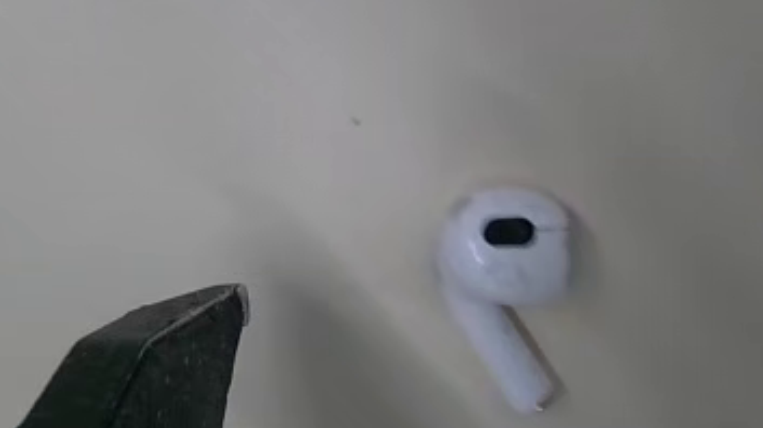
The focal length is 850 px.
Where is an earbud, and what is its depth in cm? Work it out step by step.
Pixel: (502, 245)
Opposite edges: (503, 189), (503, 390)
Size in the image = 390 - 189 = 201 px
Real size ≈ 2.9 cm
Depth = focal length · real size / size in the image = 850 · 2.9 / 201 = 12.3 cm
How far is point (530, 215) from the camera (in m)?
0.12
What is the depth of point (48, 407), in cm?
6.6
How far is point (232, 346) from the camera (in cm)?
9.9
